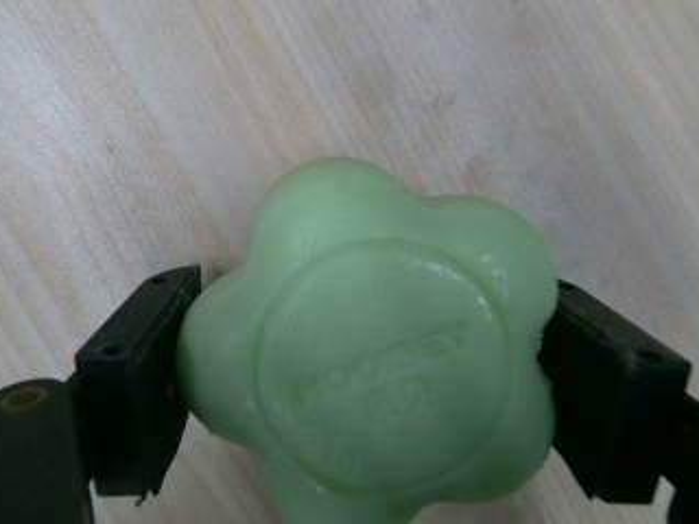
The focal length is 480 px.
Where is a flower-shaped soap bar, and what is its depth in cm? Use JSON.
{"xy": [361, 370], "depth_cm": 6.4}
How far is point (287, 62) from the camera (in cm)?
10.3
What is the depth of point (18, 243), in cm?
10.6
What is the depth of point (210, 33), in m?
0.102
